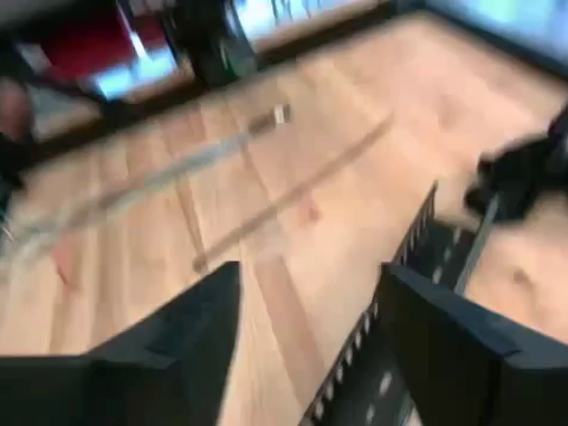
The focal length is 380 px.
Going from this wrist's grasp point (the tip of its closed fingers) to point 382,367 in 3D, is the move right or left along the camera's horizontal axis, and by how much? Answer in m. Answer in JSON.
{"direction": "right", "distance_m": 0.063}

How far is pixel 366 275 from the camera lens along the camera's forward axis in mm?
335

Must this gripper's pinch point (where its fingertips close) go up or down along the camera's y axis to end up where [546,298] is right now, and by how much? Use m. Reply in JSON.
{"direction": "down", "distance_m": 0.045}

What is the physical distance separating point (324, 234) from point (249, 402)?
16.3 cm

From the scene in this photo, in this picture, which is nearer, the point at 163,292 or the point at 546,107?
the point at 163,292

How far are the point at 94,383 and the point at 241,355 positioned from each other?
0.300 meters

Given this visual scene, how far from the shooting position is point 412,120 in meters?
0.450

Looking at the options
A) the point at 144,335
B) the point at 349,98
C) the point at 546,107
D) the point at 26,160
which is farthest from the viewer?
the point at 26,160

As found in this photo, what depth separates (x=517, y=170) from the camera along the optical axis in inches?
13.81

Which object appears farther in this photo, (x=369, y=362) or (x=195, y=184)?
(x=195, y=184)

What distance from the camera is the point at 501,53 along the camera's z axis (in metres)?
0.490

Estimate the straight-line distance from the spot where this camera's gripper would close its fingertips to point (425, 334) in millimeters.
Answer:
37

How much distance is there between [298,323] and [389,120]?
0.271 meters

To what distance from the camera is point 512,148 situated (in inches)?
14.37

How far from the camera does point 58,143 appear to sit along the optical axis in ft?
2.010

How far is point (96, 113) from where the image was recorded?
0.653 meters

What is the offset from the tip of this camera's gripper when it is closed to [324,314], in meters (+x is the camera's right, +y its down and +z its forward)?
(0.026, 0.066, 0.212)

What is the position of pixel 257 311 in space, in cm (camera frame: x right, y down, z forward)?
(-2.4, 8.7, 33.8)

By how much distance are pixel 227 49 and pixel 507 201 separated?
436 mm

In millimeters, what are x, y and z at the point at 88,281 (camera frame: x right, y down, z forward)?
(-213, 74, 411)

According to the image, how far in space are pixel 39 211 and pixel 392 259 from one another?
1.527 ft

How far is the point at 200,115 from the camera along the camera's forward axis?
568 millimetres

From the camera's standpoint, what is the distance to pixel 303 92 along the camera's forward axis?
54.1 cm

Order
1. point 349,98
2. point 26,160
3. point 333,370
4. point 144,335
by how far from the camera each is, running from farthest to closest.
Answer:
point 26,160 > point 349,98 > point 333,370 > point 144,335

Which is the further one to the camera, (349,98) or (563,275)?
(349,98)

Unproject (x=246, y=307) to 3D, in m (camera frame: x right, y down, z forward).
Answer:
(-0.034, 0.084, 0.343)

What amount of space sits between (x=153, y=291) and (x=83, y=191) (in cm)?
22.9
